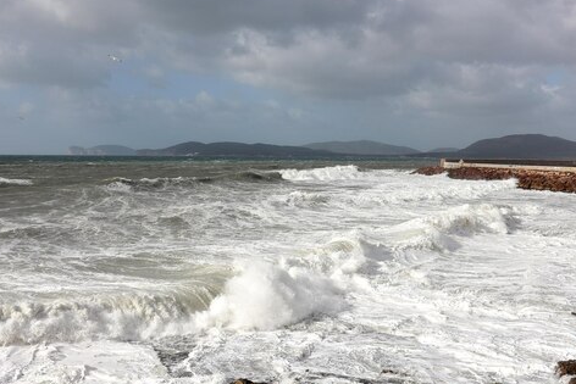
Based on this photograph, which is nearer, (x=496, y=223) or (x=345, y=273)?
(x=345, y=273)

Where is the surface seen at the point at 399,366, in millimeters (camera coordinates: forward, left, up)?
(5898, -1249, -1952)

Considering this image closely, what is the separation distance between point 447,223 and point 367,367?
33.4 ft

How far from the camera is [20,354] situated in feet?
20.8

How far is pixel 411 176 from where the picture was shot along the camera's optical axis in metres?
50.1

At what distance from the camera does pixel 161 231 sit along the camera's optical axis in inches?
576

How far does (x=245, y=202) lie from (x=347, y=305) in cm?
1367

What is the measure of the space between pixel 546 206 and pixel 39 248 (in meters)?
20.7

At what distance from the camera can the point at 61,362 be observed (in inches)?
240

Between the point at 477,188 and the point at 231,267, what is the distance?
26434 millimetres

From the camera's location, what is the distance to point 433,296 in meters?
8.88

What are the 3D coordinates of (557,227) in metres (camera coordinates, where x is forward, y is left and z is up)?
(17.02, -8.70, -1.15)

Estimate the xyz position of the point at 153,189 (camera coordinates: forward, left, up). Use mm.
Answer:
(28569, 7126, 117)

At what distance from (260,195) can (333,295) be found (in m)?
17.0

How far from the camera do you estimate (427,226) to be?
47.6 ft

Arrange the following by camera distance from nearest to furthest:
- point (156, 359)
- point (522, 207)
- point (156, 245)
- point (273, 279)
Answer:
point (156, 359) → point (273, 279) → point (156, 245) → point (522, 207)

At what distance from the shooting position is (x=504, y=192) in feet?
109

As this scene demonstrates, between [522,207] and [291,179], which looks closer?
[522,207]

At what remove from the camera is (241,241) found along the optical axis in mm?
13175

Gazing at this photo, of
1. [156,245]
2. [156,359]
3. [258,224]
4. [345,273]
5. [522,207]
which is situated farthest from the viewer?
[522,207]

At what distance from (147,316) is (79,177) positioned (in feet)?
103

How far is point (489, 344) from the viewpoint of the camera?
6.60 metres

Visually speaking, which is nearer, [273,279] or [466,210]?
[273,279]
